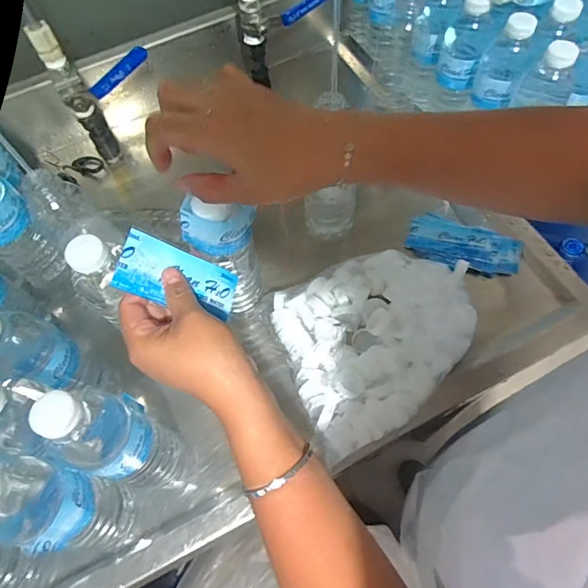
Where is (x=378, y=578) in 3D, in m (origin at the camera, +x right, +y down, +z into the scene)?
(0.056, 0.188, 0.295)

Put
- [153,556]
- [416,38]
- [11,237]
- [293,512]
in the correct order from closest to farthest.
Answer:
[293,512], [153,556], [11,237], [416,38]

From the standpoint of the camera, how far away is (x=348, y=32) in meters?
0.747

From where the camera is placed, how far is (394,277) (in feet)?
1.693

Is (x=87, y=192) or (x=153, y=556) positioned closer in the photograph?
(x=153, y=556)

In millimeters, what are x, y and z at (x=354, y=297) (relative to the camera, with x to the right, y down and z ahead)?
(71, 4, 523)

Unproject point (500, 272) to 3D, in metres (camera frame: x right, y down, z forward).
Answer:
(0.251, -0.027, 0.544)

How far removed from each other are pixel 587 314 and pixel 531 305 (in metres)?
0.057

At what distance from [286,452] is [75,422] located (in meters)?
0.147

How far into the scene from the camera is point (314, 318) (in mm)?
508

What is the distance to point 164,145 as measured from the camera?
0.943ft

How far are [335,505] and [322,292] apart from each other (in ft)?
0.861

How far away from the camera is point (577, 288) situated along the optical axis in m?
0.522

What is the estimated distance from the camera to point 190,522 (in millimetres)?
449

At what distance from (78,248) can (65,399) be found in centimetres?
12.2

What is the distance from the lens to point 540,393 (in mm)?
315

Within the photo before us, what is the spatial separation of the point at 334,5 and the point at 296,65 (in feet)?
0.367

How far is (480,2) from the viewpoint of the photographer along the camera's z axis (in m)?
0.522

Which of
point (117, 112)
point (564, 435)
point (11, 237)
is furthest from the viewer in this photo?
point (117, 112)

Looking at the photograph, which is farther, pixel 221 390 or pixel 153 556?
pixel 153 556

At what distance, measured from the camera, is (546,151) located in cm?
30.5

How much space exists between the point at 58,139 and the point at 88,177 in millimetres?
91

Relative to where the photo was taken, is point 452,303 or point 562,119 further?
point 452,303
